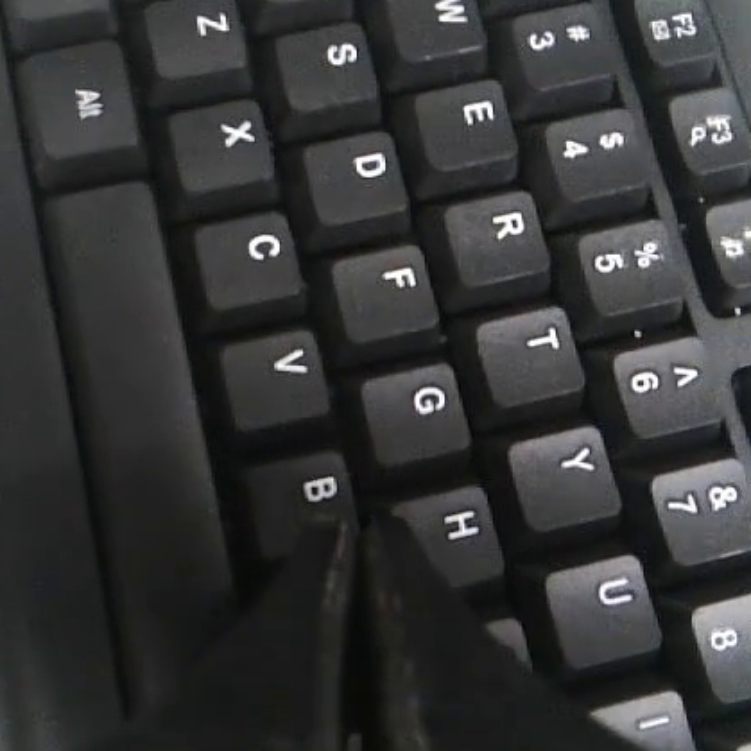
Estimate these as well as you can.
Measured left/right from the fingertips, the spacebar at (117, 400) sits 0.035 m left.
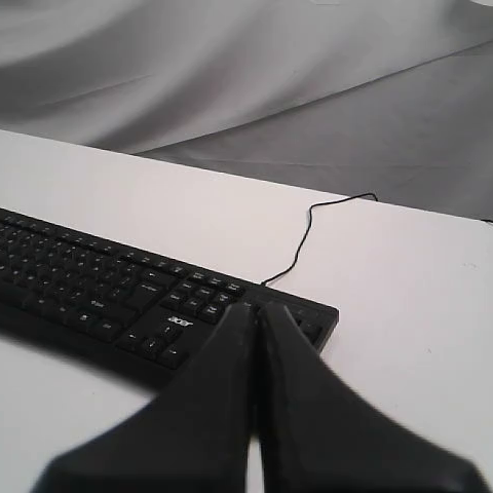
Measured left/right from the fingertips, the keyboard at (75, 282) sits 0.157 m left.
